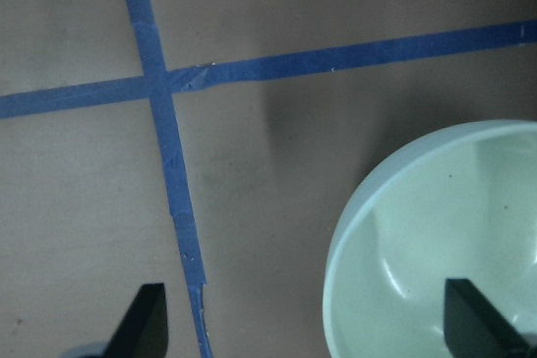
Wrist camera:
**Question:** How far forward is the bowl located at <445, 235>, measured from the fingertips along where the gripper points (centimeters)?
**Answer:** About 5.6 cm, forward only.

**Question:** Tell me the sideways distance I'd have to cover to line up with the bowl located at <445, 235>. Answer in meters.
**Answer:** About 0.071 m right, I think.

